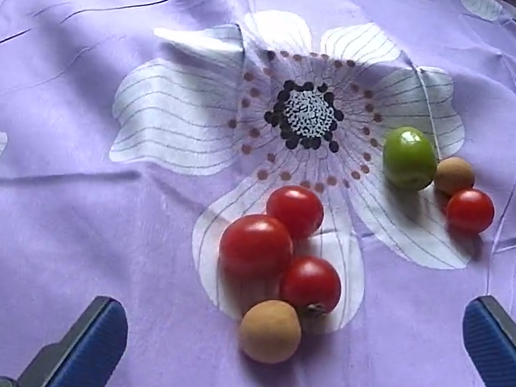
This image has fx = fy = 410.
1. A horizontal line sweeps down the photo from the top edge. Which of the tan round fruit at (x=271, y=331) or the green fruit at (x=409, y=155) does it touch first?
the green fruit
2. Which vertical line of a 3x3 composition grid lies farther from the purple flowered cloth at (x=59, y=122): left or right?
right
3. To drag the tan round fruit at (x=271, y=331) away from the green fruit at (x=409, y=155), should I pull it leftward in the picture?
yes
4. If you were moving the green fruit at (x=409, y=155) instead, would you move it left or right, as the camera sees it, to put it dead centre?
left
